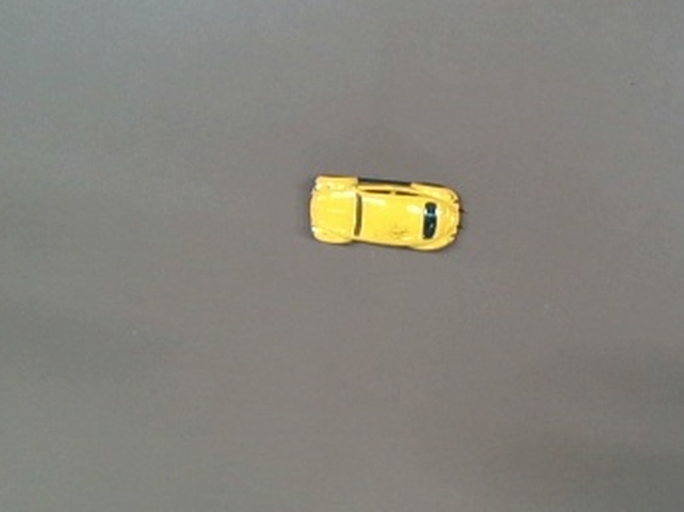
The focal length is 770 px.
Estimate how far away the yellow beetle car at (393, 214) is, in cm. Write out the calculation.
True size ≈ 11.0 cm
Edge pixels: (308, 207), (462, 220)
Size in pixels = √((462 - 308)² + (220 - 207)²) = 155 px
Distance from the camera = focal length × true size / size in pixels = 770 × 11.0 / 155 = 54.6 cm
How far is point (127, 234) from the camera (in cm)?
57.6
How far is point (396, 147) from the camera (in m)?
0.554
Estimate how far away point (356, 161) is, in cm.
55.7
